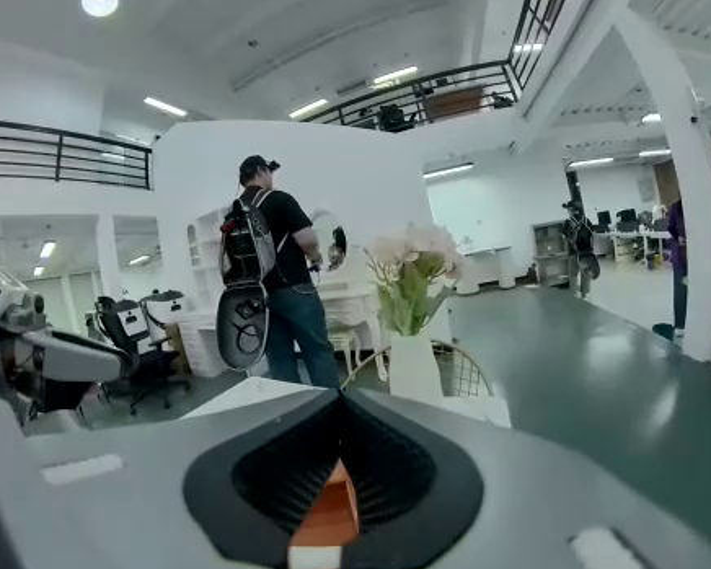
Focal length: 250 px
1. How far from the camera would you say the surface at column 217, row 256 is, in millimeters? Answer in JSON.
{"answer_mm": 2591}
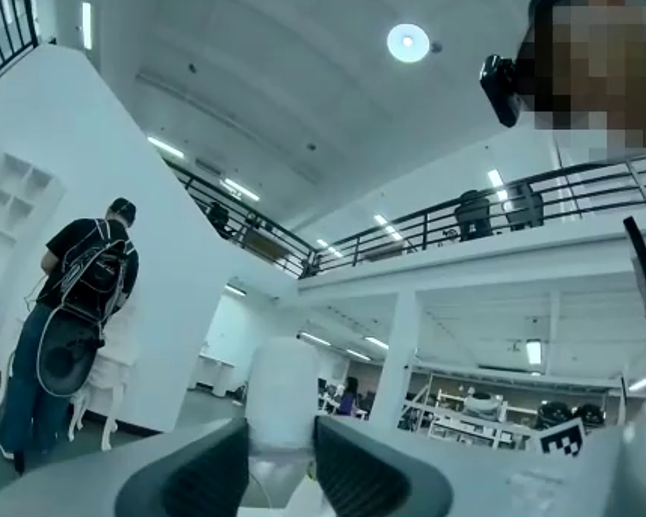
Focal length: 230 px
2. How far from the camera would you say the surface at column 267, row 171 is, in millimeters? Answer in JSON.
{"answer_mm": 6085}
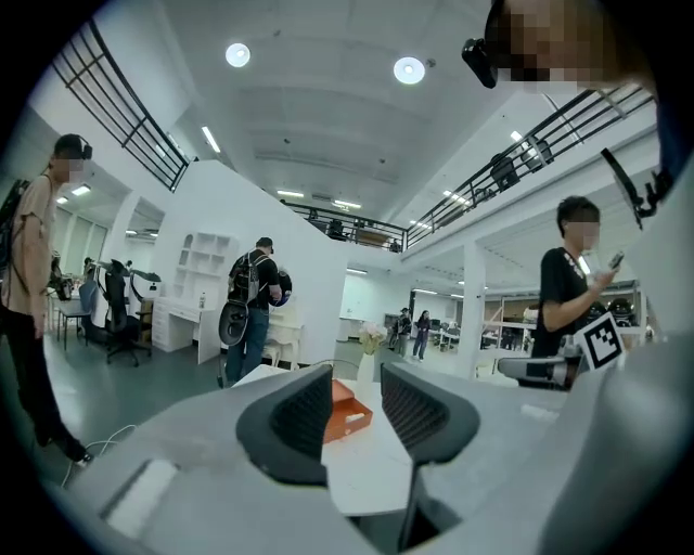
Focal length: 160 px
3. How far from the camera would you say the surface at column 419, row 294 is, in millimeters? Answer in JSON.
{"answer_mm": 5511}
